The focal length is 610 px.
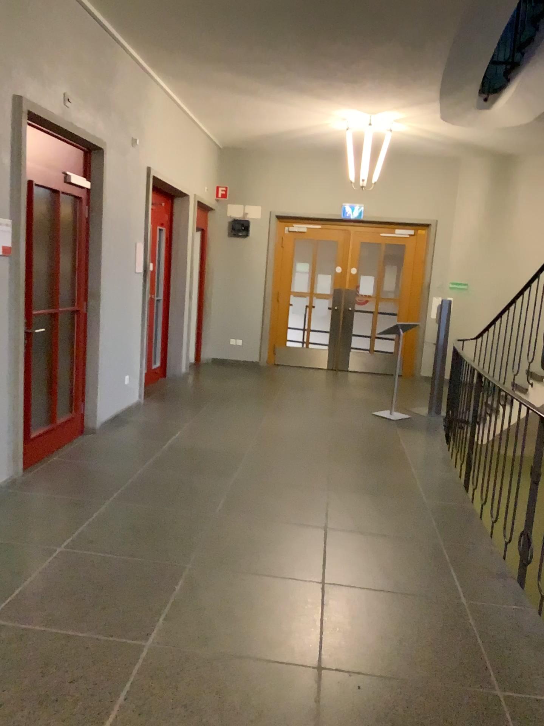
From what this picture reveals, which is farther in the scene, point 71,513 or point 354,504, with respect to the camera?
point 354,504

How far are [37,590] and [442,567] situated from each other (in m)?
2.03

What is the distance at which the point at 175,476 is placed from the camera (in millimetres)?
4305

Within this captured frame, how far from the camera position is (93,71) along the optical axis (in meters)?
4.78

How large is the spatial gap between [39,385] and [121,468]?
0.83 meters

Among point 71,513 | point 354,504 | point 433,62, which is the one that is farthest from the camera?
point 433,62

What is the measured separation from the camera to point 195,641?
2459 mm

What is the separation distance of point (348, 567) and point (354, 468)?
165 cm

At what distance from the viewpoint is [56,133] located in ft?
14.2

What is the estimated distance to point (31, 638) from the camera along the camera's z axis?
94.0 inches

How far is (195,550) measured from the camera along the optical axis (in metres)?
3.23

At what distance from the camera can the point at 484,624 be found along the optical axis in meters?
2.74

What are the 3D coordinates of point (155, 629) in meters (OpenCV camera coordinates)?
(-0.47, 1.13, 2.50)

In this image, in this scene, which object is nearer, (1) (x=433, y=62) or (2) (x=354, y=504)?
(2) (x=354, y=504)

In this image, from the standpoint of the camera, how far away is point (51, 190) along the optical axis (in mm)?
4289

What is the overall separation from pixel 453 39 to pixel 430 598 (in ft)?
12.8

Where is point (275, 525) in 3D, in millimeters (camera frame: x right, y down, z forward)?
(23, 1013, 3631)

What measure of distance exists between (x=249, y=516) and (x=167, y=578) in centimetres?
90

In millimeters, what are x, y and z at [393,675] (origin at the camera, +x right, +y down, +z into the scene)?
(475, 1236, 2348)

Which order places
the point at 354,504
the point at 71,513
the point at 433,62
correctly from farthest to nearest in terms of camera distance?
the point at 433,62, the point at 354,504, the point at 71,513

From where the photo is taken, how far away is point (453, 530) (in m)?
3.75

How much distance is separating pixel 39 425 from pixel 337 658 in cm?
283
